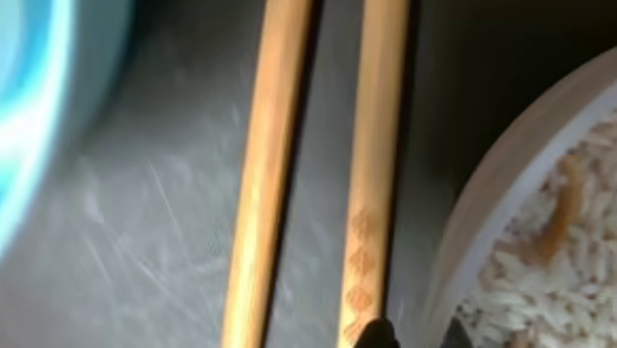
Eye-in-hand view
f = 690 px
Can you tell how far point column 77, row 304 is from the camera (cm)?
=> 14 centimeters.
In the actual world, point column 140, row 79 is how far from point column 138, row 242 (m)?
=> 0.03 meters.
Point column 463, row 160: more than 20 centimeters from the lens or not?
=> No.
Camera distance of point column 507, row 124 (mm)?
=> 119 millimeters.
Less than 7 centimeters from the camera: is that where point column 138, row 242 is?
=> No.
